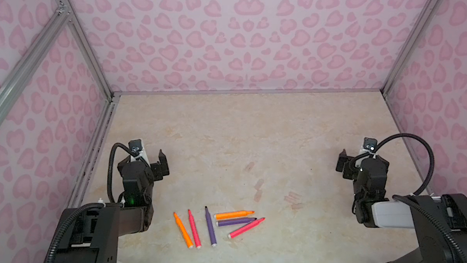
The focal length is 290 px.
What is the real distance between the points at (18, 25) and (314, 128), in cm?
98.8
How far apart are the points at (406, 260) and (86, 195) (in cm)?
92.0
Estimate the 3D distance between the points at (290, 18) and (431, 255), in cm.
79.9
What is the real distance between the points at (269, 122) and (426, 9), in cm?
64.9
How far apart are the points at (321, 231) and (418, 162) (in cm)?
49.1
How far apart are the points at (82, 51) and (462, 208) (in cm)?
116.7
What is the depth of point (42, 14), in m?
0.86
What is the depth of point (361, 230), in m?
0.87
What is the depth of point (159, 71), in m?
1.18
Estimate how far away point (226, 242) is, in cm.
84.6
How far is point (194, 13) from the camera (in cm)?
100.1
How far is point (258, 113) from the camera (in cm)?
116.4
